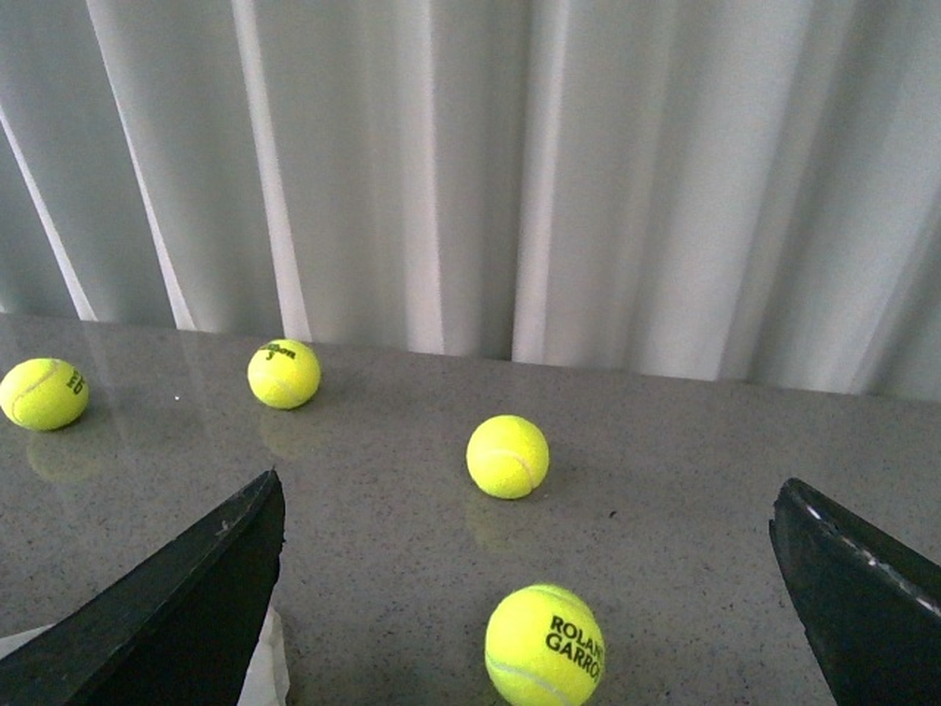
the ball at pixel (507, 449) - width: 6.6 centimeters
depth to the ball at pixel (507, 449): 45.4 centimeters
